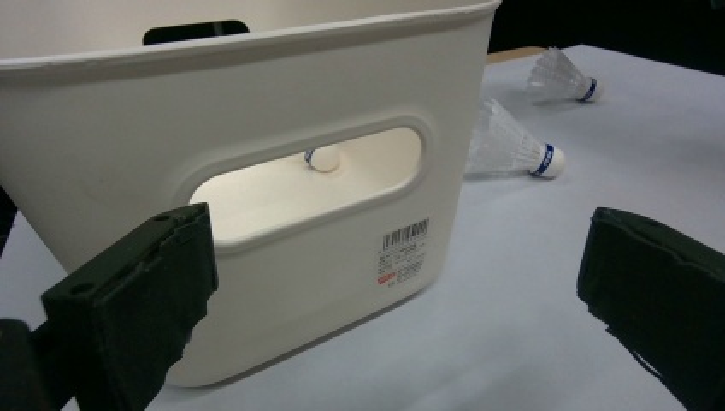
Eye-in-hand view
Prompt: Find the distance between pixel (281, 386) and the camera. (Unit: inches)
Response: 6.6 inches.

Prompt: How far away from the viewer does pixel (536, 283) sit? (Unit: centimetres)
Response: 21.4 centimetres.

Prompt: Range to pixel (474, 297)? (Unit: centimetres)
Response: 20.7 centimetres.

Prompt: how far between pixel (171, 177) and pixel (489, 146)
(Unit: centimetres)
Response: 24.6 centimetres.

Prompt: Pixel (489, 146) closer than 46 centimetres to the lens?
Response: Yes.

